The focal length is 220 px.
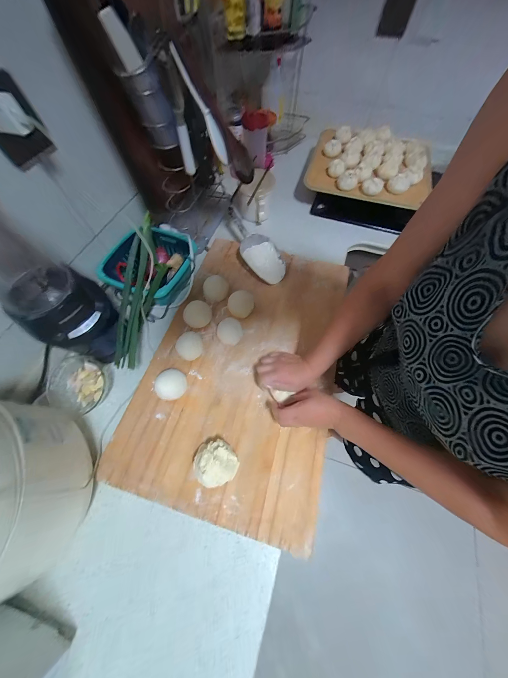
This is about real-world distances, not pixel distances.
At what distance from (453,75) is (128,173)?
1.25 metres

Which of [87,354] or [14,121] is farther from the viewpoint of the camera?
[87,354]

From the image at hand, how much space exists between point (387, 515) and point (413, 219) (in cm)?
139.3

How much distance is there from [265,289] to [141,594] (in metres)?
0.62

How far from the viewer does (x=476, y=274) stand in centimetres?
18.3

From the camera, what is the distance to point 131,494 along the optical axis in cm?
39.9

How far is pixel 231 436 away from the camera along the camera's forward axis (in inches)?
17.11

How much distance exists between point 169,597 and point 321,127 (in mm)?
1649

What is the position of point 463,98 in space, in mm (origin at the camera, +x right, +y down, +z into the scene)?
(842, -966, 884)

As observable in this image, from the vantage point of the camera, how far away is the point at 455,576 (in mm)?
921

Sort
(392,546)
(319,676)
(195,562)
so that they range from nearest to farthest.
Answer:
(195,562)
(319,676)
(392,546)

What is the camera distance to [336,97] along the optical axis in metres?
0.96

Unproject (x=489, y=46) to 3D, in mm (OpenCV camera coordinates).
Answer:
(858, -1064, 800)

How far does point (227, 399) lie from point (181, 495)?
0.602 feet

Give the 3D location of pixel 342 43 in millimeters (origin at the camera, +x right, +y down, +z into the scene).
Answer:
(332, -1105, 823)

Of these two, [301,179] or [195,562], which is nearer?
[195,562]

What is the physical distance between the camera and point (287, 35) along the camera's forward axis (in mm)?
733

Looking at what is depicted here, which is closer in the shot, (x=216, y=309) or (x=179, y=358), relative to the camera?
(x=179, y=358)

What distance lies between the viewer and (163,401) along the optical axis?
45.9cm

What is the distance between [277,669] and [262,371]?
114.6cm

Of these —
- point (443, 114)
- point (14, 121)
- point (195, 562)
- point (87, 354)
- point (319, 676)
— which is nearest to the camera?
point (14, 121)

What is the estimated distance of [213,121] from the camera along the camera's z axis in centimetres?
44.8

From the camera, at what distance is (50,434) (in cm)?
34.4
